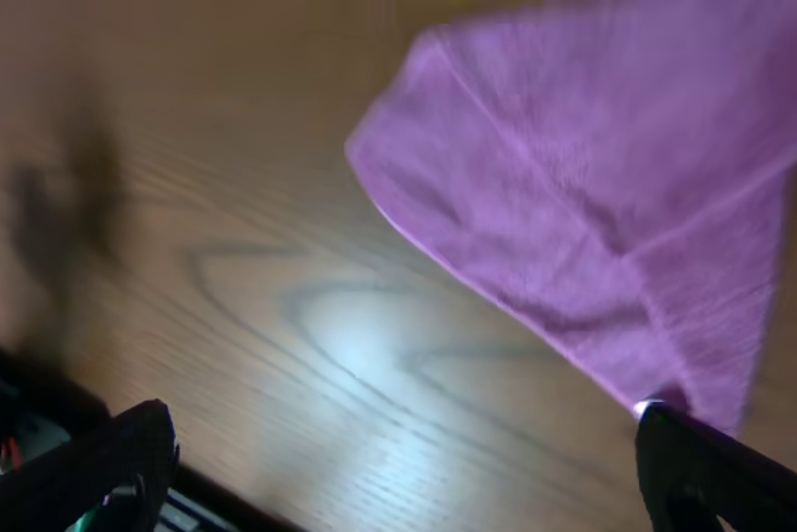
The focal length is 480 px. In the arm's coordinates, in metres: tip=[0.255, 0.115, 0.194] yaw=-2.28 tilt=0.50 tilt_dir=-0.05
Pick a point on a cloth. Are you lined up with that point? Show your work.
Cloth: at (610, 192)
Going straight down, the gripper lands at: (506, 309)
Gap right in the image ≈ 0.057 m
Gap up in the image ≈ 0.069 m
Image right, in the arm's axes = (cos(yaw), sin(yaw)) = (cos(-2.28), sin(-2.28)) = (-0.651, -0.759)
Image up, in the arm's axes = (-sin(yaw), cos(yaw)) = (0.759, -0.651)
Move = gap right × image right + gap up × image up = 0.057 × (-0.651, -0.759) + 0.069 × (0.759, -0.651) = (0.015, -0.088) m
Target = tip + move = (0.255, 0.115) + (0.015, -0.088) = (0.270, 0.027) m
Length of the move = √(0.015² + (-0.088)²) = 0.089 m
Lined up (within 0.02 m)? 0.089 ≥ 0.02, so no
